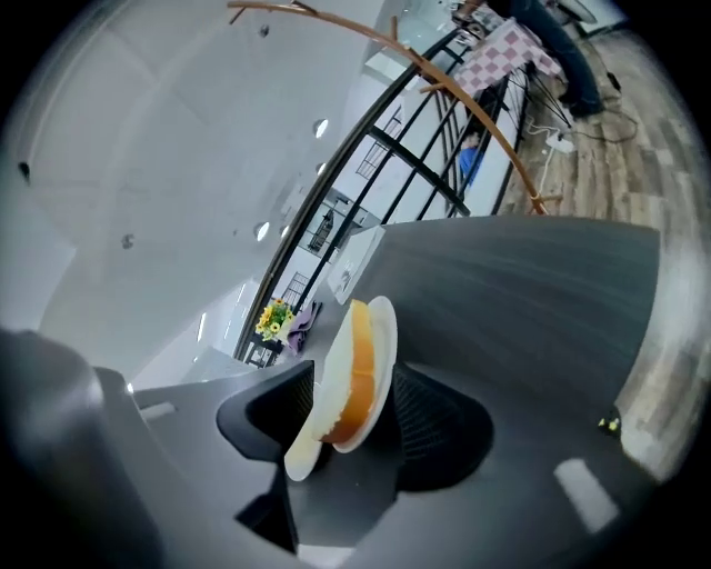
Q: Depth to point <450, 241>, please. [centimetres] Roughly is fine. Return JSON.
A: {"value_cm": 15}
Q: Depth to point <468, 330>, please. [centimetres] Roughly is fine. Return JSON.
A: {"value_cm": 10}
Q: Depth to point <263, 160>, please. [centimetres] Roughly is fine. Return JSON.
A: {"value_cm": 325}
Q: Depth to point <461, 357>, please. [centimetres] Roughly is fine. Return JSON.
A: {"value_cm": 9}
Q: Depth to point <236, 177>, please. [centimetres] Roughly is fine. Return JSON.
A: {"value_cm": 284}
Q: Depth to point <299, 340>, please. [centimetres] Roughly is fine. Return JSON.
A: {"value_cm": 50}
